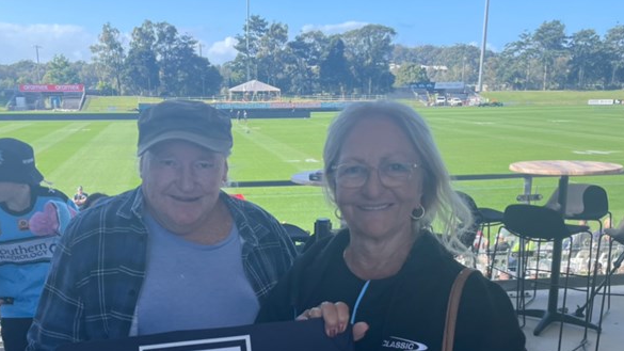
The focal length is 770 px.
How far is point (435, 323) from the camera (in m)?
1.156
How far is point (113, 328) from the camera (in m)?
1.331
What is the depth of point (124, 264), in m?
1.341
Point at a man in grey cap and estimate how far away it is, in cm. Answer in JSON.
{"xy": [149, 269], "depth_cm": 136.1}
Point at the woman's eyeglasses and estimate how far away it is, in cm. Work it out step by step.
Location: (365, 171)
Opposite edges: (333, 175), (419, 165)
Size in the image = √((419 - 333)² + (175 - 165)²) = 87 px
Actual size ≈ 14.2 cm
Distance = focal length · actual size / size in the image = 770 · 14.2 / 87 = 125.7 cm
